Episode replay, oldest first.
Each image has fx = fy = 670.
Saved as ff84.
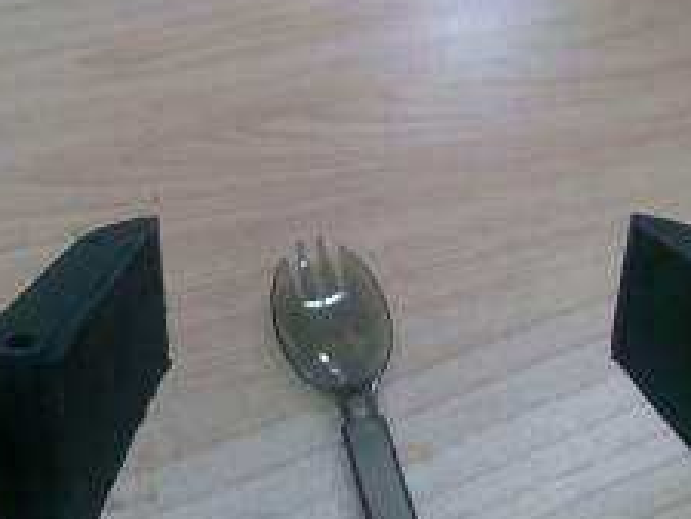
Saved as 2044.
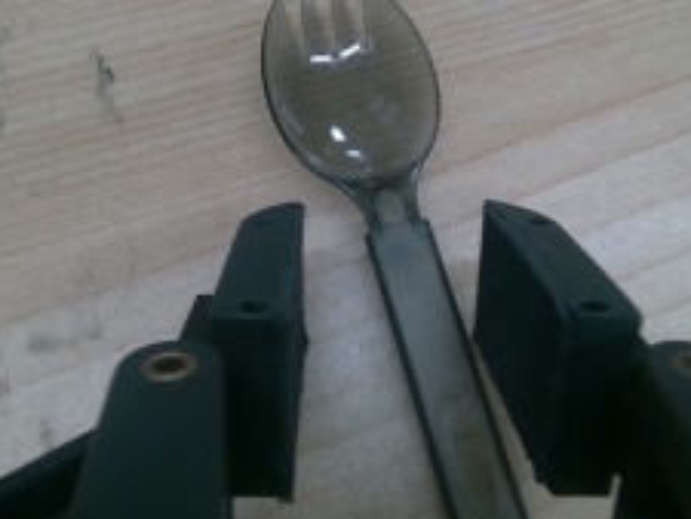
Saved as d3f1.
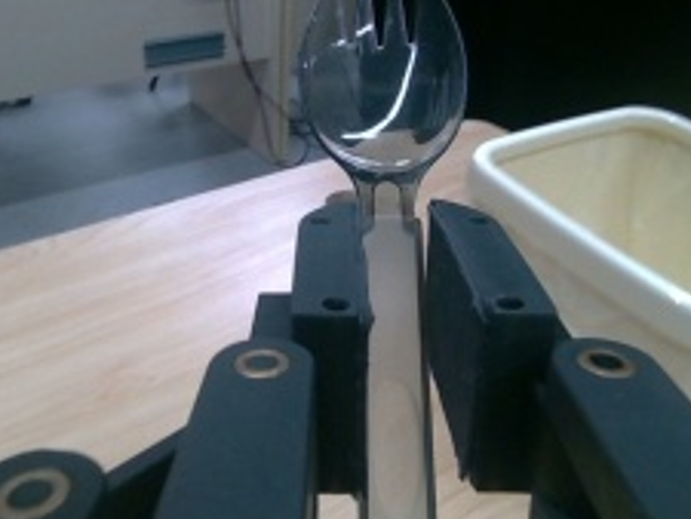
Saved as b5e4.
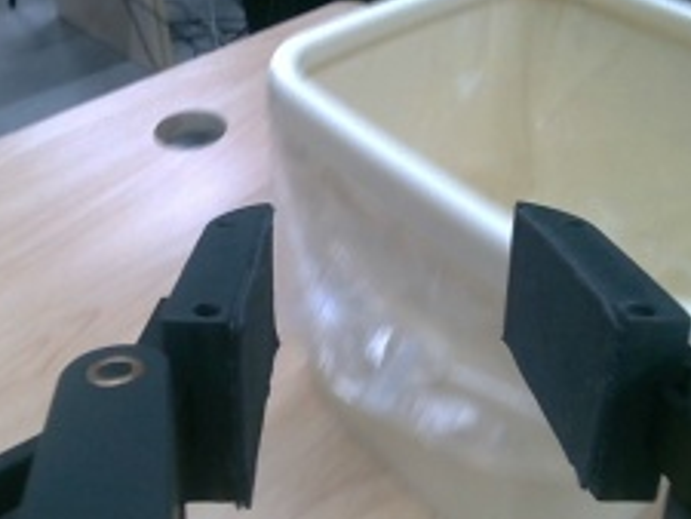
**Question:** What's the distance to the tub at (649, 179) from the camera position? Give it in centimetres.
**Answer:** 28.0 cm

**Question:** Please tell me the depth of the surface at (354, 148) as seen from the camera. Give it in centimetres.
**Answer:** 17.7 cm

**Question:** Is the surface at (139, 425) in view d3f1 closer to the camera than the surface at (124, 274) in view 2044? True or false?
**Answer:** false

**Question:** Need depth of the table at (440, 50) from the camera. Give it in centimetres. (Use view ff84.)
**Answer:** 26.1 cm

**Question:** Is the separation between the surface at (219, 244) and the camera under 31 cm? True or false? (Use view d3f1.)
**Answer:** false

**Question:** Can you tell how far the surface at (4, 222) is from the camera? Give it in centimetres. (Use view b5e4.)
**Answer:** 37.8 cm

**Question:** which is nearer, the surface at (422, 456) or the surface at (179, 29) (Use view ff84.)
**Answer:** the surface at (422, 456)

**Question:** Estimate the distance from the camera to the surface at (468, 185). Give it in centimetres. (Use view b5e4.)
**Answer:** 31.0 cm

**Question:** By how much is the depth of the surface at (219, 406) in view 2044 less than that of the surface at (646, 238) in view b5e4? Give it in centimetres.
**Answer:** 22.8 cm

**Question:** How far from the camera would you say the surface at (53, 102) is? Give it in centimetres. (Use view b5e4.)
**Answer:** 164.4 cm

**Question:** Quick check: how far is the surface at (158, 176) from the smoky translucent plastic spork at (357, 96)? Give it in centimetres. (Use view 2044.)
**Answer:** 4.0 cm

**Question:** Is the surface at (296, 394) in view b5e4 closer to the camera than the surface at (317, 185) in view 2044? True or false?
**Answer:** false

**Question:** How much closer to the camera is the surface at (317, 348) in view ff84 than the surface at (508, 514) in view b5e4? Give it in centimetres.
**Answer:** 4.7 cm

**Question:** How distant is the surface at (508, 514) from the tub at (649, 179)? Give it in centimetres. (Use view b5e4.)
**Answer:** 14.9 cm

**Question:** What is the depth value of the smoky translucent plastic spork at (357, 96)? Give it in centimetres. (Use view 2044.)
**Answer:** 11.8 cm

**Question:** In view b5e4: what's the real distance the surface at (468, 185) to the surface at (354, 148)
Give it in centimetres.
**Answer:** 14.4 cm

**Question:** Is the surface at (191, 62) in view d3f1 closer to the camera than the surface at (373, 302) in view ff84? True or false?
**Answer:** false

